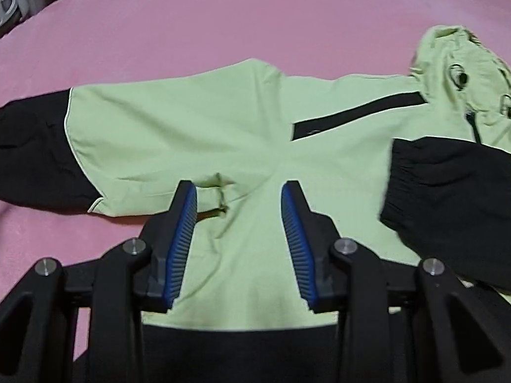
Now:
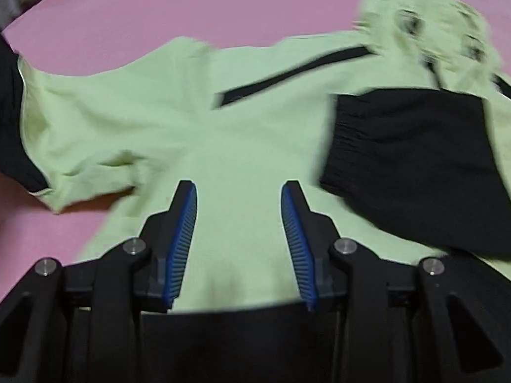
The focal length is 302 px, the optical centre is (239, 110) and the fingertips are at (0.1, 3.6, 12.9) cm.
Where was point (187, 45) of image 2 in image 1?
[261, 69]
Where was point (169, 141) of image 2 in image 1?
[250, 167]
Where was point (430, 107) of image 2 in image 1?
[469, 158]
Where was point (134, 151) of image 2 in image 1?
[223, 173]
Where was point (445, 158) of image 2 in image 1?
[477, 205]
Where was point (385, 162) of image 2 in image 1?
[432, 203]
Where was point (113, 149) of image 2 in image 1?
[199, 170]
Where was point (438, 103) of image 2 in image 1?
[475, 155]
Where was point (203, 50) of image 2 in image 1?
[276, 76]
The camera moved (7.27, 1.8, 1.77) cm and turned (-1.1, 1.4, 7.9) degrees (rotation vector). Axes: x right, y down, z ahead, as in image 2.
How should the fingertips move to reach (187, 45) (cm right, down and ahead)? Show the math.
Match in image 1: (261, 69)
Lens distortion: small
Without the rotation = (261, 69) rotated by (1.1, -1.4, -7.9) degrees = (247, 61)
Disparity in x = 247 - 187 = 60 px
Pixels from centre = 247 - 239 = 8 px
Depth = (focal length * move right - pixels from centre * move ahead) / disparity = (302 * 7.27 - 8 * 1.77) / 60 = (2195.54 - 14.16) / 60 = 2181.38 / 60 = 36.4 cm
Right of the camera: about -6.5 cm
Down from the camera: about -8.1 cm
From the fingertips = (right, down, depth) - fingertips = (-6.5, -8.1, 36.4) - (0.1, 3.6, 12.9) = (-6.6, -11.7, 23.5) cm
Would the fingertips close on that exact spot? no
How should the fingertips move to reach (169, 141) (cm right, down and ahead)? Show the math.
Match in image 1: (250, 167)
Lens distortion: small
Without the rotation = (250, 167) rotated by (1.1, -1.4, -7.9) degrees = (250, 159)
Disparity in x = 250 - 169 = 81 px
Pixels from centre = 250 - 239 = 11 px
Depth = (focal length * move right - pixels from centre * move ahead) / disparity = (302 * 7.27 - 11 * 1.77) / 81 = (2195.54 - 19.47) / 81 = 2176.07 / 81 = 26.9 cm
Right of the camera: about -6.4 cm
Down from the camera: about 2.8 cm
From the fingertips = (right, down, depth) - fingertips = (-6.4, 2.8, 26.9) - (0.1, 3.6, 12.9) = (-6.5, -0.8, 14.0) cm
Would the fingertips close on that exact spot? no
